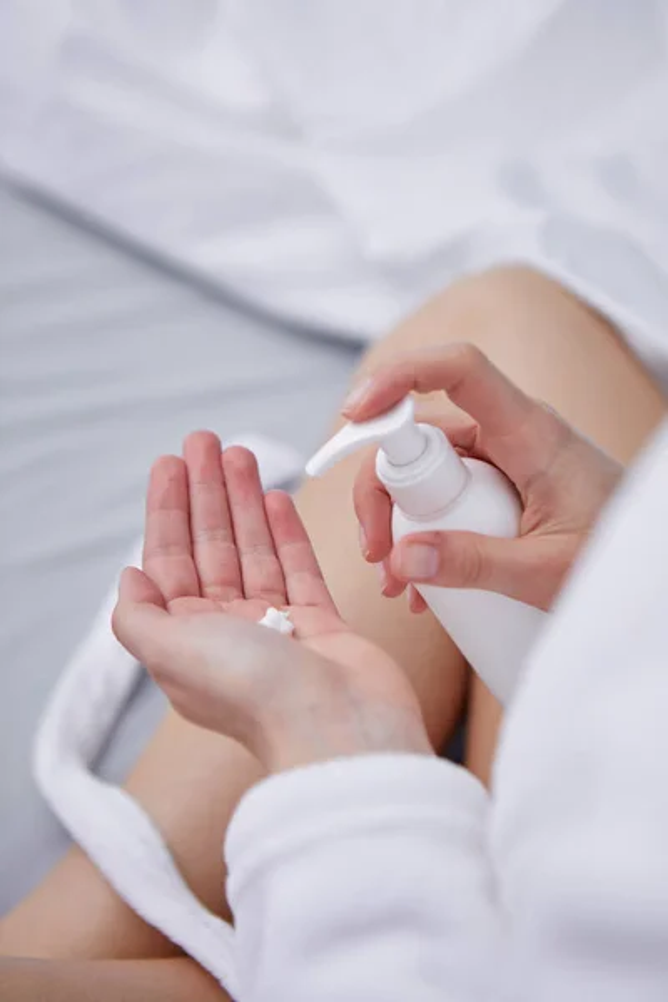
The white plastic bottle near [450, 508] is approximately fifty-seven millimetres in width.
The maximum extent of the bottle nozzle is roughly fifty millimetres.
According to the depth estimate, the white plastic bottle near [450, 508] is seven hundred three millimetres from the camera.
